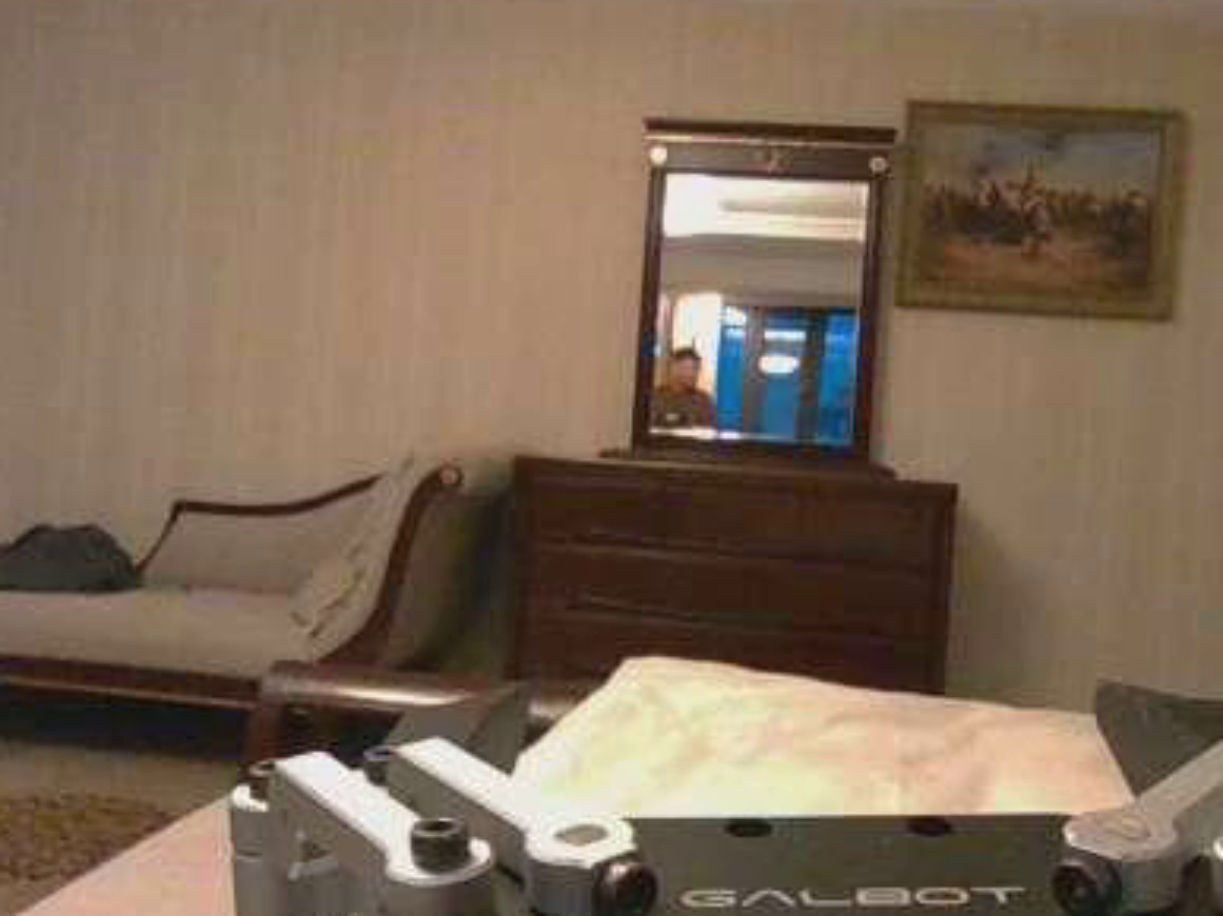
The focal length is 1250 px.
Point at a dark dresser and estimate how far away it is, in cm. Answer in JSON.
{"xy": [810, 573], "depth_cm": 311.6}
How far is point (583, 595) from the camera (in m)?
3.17
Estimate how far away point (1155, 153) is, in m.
3.52
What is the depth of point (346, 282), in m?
3.68
